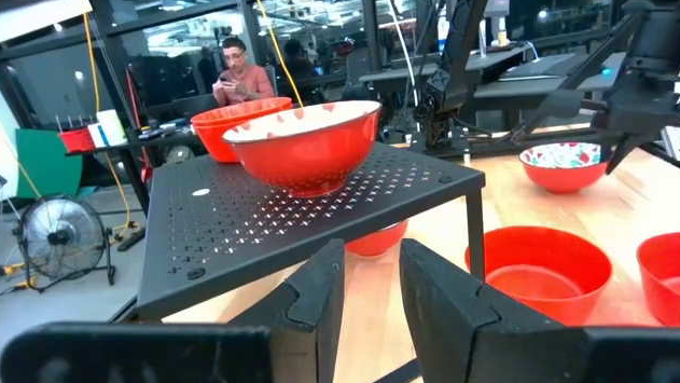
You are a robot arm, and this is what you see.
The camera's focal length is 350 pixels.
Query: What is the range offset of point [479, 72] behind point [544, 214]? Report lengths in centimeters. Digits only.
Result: 68.9
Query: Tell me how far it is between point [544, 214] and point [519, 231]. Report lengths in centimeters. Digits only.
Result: 14.0
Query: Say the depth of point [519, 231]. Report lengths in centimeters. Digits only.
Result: 37.6
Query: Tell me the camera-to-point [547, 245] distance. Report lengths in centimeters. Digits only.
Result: 36.1
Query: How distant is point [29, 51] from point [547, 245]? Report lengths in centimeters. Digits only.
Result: 324.2
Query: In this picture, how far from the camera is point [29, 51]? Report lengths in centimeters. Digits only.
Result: 237.4
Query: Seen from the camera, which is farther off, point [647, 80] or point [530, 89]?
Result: point [530, 89]
